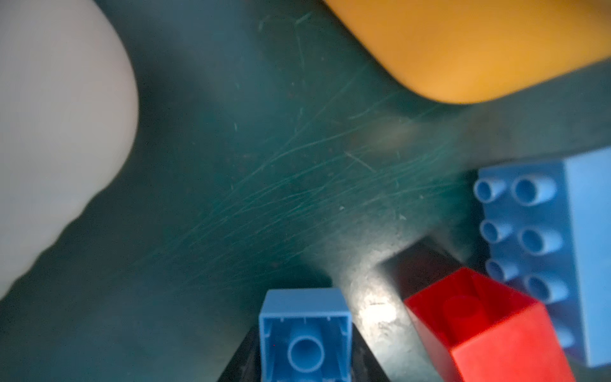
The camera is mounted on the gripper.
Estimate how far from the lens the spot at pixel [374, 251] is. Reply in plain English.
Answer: Measured from the camera, the spot at pixel [374, 251] is 9.5 cm away.
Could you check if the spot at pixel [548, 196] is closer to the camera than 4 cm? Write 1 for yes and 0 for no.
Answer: 0
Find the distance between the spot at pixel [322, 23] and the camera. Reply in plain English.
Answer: From where the picture was taken, the spot at pixel [322, 23] is about 8.5 cm away.
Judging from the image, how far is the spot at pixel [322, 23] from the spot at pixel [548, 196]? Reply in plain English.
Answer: In the real scene, the spot at pixel [322, 23] and the spot at pixel [548, 196] are separated by 9.7 cm, point to point.
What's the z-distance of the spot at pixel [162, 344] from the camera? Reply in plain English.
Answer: The scene depth at the spot at pixel [162, 344] is 9.9 cm.
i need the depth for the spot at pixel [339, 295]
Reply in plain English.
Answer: The distance between the lens and the spot at pixel [339, 295] is 8.7 cm.
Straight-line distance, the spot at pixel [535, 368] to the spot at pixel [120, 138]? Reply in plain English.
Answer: Straight-line distance, the spot at pixel [535, 368] to the spot at pixel [120, 138]: 16.4 cm.
